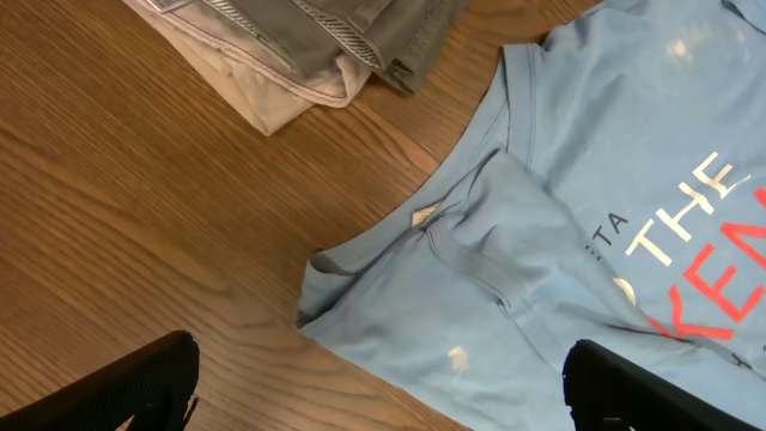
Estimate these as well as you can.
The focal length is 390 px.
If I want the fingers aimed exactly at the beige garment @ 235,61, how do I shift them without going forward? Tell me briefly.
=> Go 0.095 m left and 0.052 m up.
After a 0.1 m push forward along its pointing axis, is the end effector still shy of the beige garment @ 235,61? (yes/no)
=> Yes.
